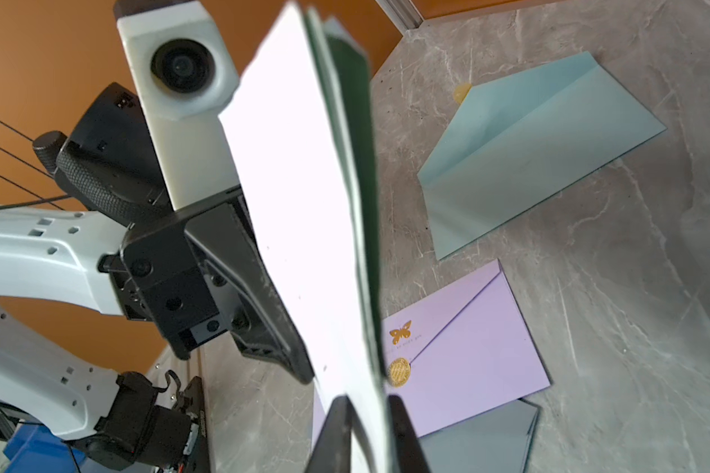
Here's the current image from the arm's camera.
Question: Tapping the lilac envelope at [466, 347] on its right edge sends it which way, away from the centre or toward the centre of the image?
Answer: toward the centre

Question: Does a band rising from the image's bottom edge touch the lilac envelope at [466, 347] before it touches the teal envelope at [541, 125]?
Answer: yes

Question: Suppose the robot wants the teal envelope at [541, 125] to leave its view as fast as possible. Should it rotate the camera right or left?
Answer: left

